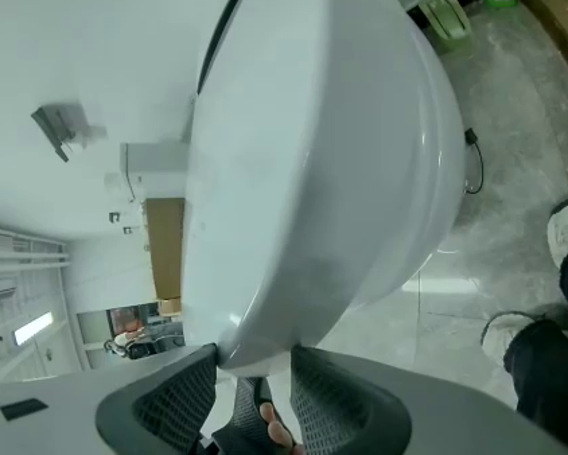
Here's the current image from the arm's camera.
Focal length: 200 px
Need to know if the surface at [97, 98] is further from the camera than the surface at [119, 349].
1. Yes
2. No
2. No

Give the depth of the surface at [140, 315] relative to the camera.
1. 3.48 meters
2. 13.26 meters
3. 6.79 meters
1. 3.48 meters

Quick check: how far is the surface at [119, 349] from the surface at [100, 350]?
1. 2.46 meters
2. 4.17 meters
1. 2.46 meters

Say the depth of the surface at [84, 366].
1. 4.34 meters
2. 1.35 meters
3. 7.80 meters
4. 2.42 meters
4. 2.42 meters

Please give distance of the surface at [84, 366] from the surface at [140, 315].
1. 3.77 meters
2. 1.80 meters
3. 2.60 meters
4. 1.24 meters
2. 1.80 meters

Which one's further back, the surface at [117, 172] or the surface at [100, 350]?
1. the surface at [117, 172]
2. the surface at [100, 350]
2. the surface at [100, 350]

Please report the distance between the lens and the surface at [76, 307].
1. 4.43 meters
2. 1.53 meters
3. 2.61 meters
3. 2.61 meters

